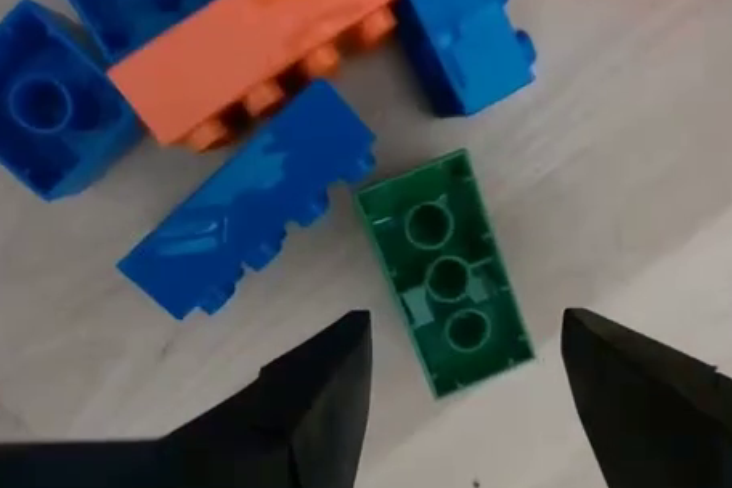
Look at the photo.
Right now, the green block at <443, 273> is three centimetres from the gripper tips.
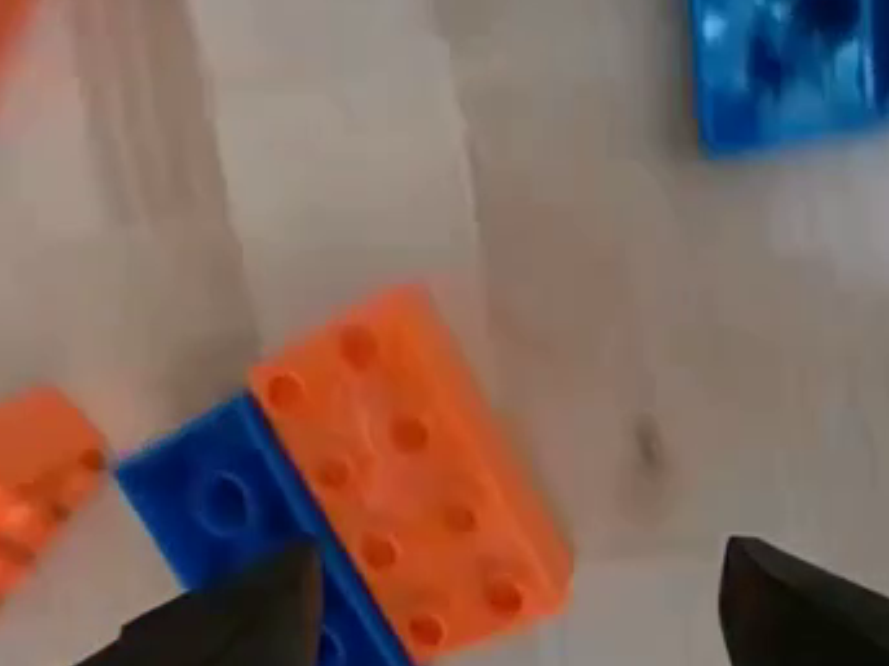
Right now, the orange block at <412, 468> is four centimetres from the gripper tips.
